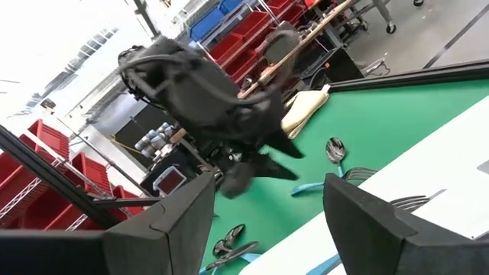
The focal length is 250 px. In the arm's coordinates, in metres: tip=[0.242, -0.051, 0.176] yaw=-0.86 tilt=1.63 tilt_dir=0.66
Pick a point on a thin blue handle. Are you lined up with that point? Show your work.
Thin blue handle: pixel (330, 262)
Where the gripper would land if lowered straight down: below the picture
Offset right in the picture ≈ -0.049 m
Offset up in the picture ≈ 0.119 m
Picture right, in the arm's axes = (cos(yaw), sin(yaw)) = (cos(-0.86), sin(-0.86)) = (0.652, -0.758)
Picture up, in the arm's axes = (-sin(yaw), cos(yaw)) = (0.758, 0.652)
Move = offset right × picture right + offset up × picture up = -0.049 × (0.652, -0.758) + 0.119 × (0.758, 0.652) = (0.058, 0.115) m
New position = tip + move = (0.242, -0.051) + (0.058, 0.115) = (0.300, 0.064) m
Length of the move = √(0.058² + 0.115²) = 0.129 m
Lined up (within 0.02 m)? 0.129 ≥ 0.02, so no
